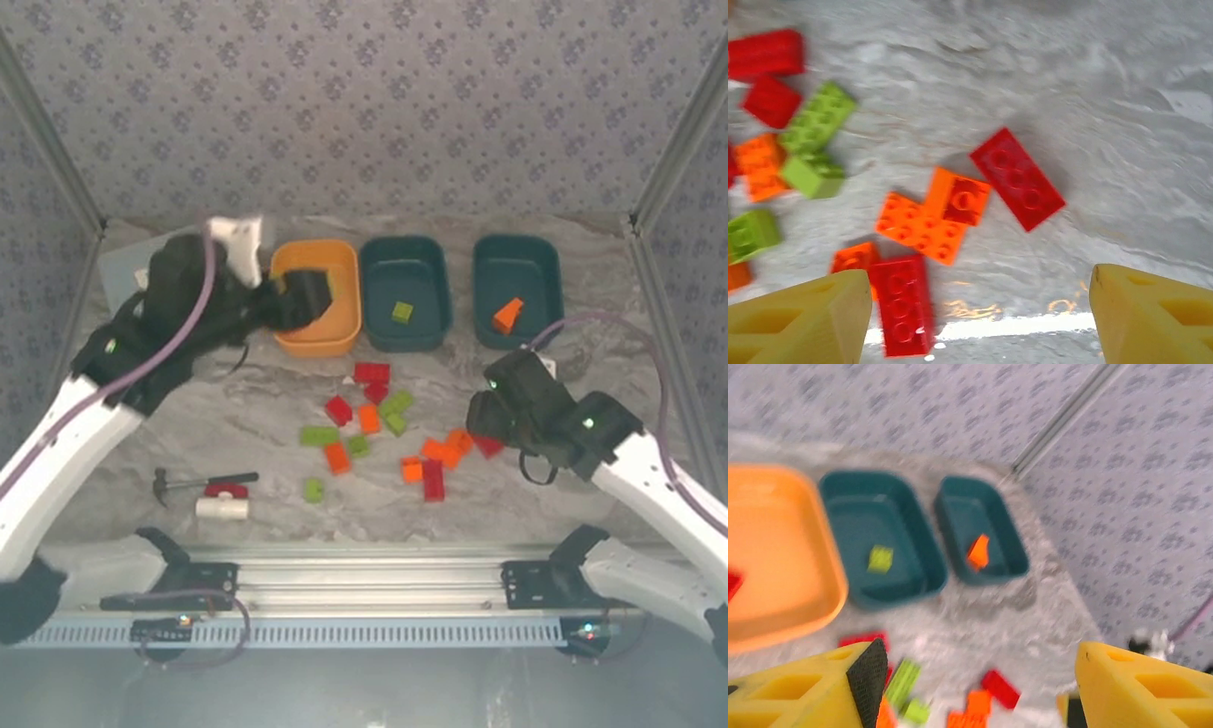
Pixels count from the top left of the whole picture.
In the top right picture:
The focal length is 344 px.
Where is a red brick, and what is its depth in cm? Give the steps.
Position in the image: (1017, 178)
Edge pixels: (986, 139), (1048, 218)
Size in the image = √((1048 - 986)² + (218 - 139)²) = 100 px
Physical size ≈ 6.3 cm
Depth = focal length × physical size / size in the image = 344 × 6.3 / 100 = 21.7 cm
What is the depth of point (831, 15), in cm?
28.2
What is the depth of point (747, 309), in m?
0.069
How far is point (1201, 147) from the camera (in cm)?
21.9
